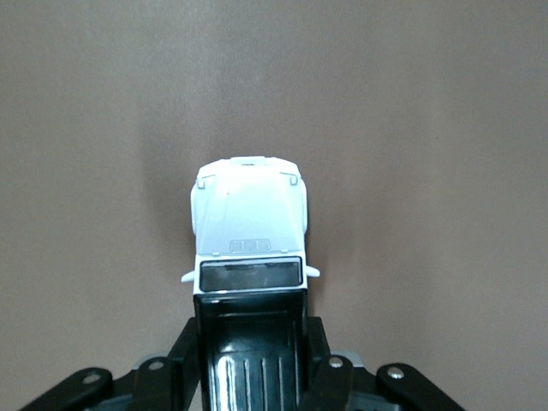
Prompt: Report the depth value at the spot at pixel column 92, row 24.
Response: 15.1 centimeters

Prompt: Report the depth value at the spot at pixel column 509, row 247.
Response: 17.8 centimeters

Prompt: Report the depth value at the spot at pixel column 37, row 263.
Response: 16.2 centimeters

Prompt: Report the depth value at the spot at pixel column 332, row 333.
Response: 17.7 centimeters

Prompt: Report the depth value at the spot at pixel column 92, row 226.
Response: 16.2 centimeters

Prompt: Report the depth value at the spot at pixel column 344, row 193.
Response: 16.8 centimeters

